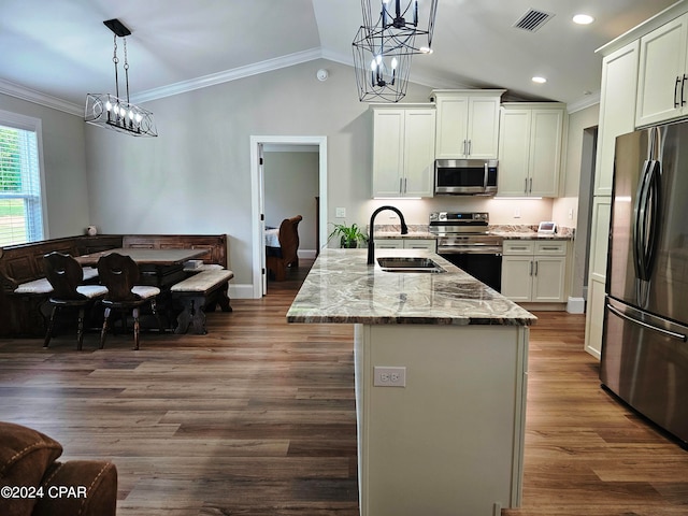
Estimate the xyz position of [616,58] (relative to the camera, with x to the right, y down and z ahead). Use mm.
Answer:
(1945, -1423, 3143)

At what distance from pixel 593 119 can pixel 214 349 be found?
4591 mm

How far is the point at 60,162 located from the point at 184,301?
2.52 meters

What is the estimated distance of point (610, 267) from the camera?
9.80 ft

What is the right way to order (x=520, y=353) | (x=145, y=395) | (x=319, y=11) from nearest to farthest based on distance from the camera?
(x=520, y=353) → (x=145, y=395) → (x=319, y=11)

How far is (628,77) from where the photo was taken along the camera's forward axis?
3.01 m

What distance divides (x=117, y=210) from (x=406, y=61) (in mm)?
4213

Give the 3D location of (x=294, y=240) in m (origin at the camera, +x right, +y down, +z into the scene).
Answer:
(-0.88, -0.31, 7.77)

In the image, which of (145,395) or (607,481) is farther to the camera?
(145,395)

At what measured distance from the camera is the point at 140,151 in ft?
19.1

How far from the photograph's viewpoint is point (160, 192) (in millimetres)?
5895

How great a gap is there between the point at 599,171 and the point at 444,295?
224cm

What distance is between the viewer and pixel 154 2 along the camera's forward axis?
3523 mm

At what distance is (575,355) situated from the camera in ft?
12.5

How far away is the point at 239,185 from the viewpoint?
5.86 meters

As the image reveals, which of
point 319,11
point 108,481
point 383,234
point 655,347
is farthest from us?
point 383,234

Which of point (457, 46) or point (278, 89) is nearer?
point (457, 46)

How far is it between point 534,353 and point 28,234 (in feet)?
17.2

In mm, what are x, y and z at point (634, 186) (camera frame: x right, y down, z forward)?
(1797, -442, 2721)

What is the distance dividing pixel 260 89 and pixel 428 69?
84.1 inches

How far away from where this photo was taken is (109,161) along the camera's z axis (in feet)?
19.2

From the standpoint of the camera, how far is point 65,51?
3.99 m

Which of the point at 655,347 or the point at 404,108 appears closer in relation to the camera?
the point at 655,347
